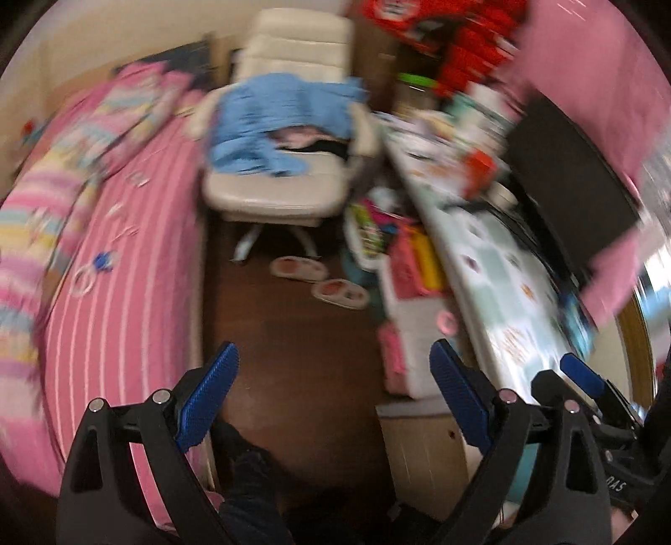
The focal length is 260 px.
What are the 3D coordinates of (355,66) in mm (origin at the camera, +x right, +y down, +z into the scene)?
(99, -954, 910)

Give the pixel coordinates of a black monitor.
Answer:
(579, 180)

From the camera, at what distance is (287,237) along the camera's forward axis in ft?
4.33

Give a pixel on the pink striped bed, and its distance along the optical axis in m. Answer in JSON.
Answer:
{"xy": [126, 260], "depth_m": 0.565}

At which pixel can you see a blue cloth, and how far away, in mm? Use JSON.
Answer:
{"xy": [277, 122], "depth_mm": 846}

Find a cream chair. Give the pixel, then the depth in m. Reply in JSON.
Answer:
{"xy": [285, 185], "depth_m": 0.852}

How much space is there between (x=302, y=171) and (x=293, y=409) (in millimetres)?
930

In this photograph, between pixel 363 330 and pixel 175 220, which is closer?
pixel 175 220

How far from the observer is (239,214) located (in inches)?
33.43

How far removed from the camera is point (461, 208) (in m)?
0.63

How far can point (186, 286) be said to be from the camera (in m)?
0.74

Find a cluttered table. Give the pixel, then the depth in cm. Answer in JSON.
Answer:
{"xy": [503, 268], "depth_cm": 55.1}

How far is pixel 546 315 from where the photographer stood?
1.686ft

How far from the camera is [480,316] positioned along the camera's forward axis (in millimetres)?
458

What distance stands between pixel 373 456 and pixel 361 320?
636 mm

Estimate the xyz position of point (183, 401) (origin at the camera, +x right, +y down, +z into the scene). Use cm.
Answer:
(-5.1, 4.4, 6.8)

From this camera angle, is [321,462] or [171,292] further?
[321,462]

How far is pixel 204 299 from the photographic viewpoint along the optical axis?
1.06 meters

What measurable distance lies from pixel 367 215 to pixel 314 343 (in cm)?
59.5

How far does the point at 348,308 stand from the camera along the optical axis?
1199 mm

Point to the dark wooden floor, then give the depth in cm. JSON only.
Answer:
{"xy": [294, 336], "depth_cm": 108.1}

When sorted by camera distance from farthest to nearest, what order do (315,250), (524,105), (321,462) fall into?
(315,250) > (321,462) > (524,105)

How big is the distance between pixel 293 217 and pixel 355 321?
56.5cm
